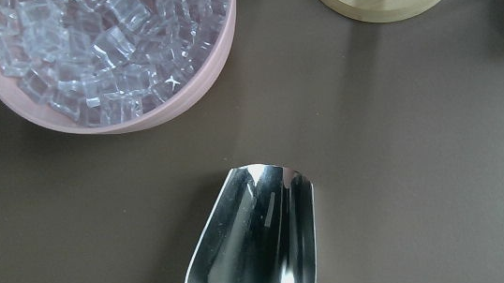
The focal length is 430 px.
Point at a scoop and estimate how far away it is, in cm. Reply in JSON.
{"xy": [253, 265], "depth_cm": 33.5}
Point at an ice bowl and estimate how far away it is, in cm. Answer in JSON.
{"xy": [116, 114], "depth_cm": 32.3}
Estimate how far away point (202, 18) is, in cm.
34.0
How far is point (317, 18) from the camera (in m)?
0.386
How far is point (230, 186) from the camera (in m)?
0.344
